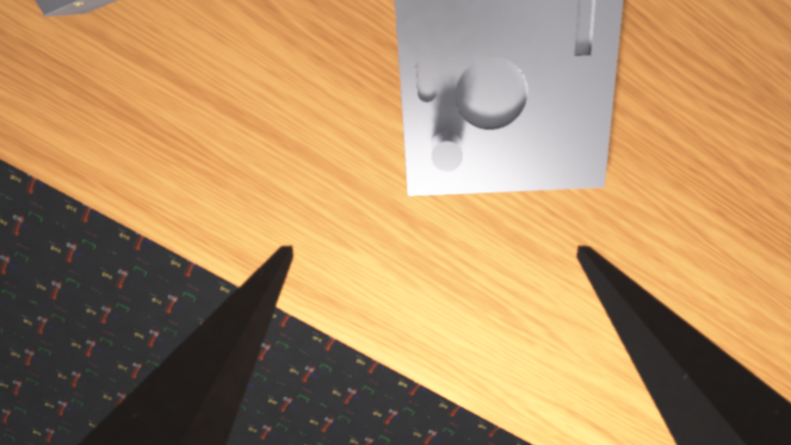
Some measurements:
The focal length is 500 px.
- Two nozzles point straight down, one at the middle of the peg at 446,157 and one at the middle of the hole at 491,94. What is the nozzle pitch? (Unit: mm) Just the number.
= 48
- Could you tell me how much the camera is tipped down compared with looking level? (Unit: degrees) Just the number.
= 64
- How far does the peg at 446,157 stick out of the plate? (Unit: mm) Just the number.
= 28
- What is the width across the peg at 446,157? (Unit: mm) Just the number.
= 22
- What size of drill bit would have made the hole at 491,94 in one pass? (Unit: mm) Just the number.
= 50
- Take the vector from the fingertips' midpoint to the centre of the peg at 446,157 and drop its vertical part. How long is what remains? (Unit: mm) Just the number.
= 21
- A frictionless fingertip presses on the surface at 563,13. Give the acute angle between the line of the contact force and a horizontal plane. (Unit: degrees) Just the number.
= 90
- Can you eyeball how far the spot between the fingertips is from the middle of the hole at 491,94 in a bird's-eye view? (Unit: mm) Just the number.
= 40
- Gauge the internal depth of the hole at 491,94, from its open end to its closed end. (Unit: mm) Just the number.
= 8
